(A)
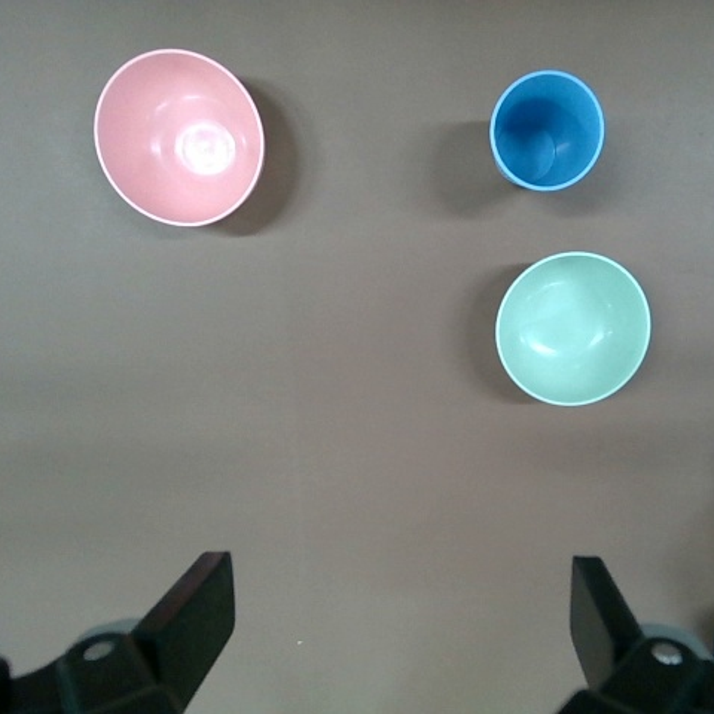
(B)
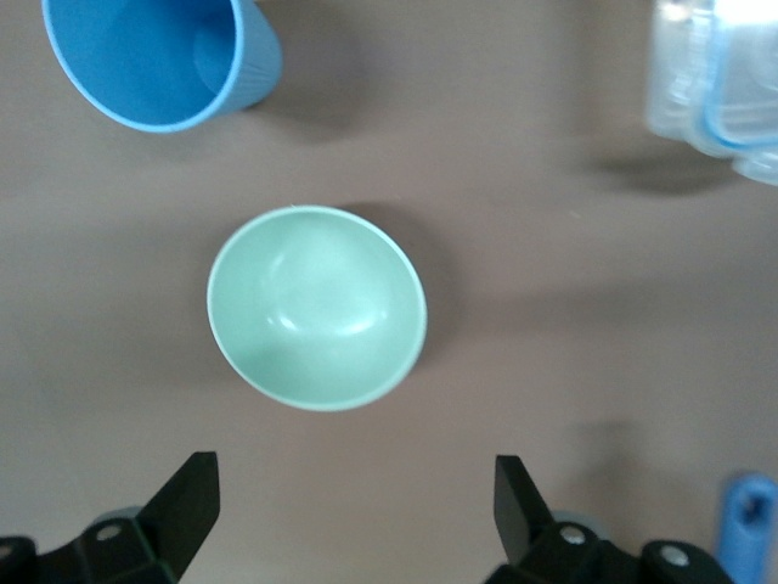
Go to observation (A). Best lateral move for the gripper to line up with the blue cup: right.
